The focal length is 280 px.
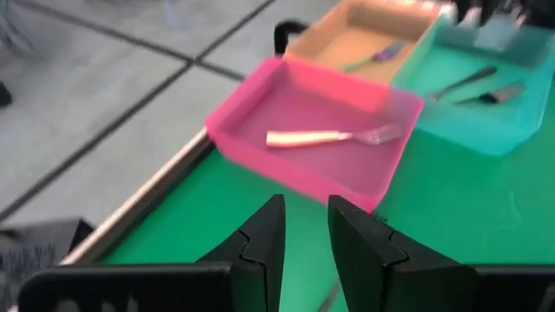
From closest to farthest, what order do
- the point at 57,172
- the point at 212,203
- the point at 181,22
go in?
the point at 212,203 → the point at 57,172 → the point at 181,22

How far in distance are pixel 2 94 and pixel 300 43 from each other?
2.41 m

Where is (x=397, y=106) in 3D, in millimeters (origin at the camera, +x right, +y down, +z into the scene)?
(171, -77, 408)

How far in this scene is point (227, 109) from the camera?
1.367 ft

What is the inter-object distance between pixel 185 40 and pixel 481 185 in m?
2.40

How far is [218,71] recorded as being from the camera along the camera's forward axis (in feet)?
6.51

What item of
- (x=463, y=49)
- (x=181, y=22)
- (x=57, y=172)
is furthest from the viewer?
(x=181, y=22)

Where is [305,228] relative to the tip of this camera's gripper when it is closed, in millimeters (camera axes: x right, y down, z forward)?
(22, 68, 242)

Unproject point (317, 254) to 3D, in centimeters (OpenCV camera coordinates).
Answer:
(4.4, 11.3, 33.1)

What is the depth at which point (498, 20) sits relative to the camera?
0.49 metres

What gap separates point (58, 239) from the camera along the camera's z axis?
674mm

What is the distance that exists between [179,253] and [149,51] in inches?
90.82

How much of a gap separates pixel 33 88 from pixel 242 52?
5.130ft

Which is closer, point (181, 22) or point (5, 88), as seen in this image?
point (5, 88)

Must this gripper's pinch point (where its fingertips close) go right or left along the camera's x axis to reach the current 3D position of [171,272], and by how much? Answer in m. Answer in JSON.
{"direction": "left", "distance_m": 0.024}

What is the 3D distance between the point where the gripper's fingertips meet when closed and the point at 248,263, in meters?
0.05

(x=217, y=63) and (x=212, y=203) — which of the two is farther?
(x=217, y=63)

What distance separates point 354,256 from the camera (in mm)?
78

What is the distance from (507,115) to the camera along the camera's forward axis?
1.424 feet

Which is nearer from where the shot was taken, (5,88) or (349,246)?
(349,246)

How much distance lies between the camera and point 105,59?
86.87 inches

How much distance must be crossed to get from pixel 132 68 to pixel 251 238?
2407 mm

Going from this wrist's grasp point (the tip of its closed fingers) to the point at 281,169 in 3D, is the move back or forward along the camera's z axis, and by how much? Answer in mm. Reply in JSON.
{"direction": "forward", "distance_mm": 243}

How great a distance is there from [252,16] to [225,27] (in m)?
0.27

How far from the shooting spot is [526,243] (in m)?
0.32

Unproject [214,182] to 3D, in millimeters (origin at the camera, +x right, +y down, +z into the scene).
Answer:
(-95, 34, 405)

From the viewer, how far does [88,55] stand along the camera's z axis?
2271mm
